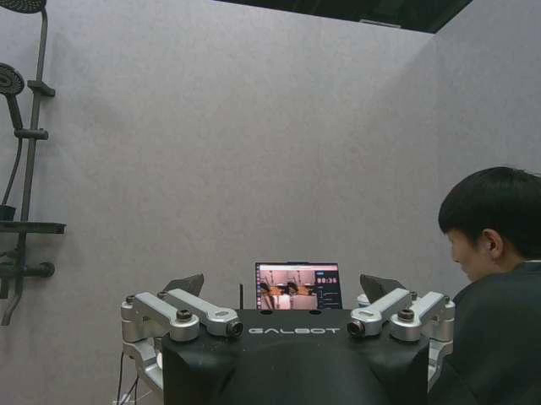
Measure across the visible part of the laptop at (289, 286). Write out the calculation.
Real span ≈ 34.4 cm
Edge pixels: (255, 286), (340, 286)
Span in pixels = 340 − 255 = 85 px
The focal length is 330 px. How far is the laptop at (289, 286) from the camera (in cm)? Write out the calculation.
Depth = focal length × real span ÷ span in pixels = 330 × 34.4 ÷ 85 = 133.6 cm
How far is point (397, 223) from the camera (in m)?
1.584
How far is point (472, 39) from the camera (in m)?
1.475
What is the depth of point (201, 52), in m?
1.489
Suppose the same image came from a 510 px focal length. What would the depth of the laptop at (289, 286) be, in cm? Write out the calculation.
Depth = focal length × real span ÷ span in pixels = 510 × 34.4 ÷ 85 = 206.4 cm
